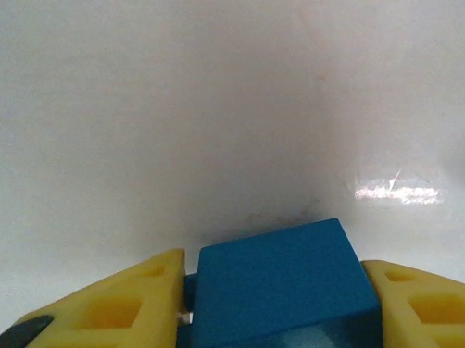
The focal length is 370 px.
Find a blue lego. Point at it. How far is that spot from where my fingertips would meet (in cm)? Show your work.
Where the fingertips would meet: at (281, 275), depth ≈ 9.4 cm
Blue lego: at (286, 295), depth ≈ 7.5 cm
Forward = object depth - fingertip depth = 7.5 - 9.4 = -1.9 cm
Right of the fingertips ≈ 0.1 cm
Down from the fingertips ≈ -0.3 cm
Total distance = sqrt(forward^2 + right^2 + down^2) = sqrt((-1.9)^2 + 0.1^2 + (-0.3)^2) = 1.9 cm
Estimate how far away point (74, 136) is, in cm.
9.2
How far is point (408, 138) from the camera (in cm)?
10.3
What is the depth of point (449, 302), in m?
0.068
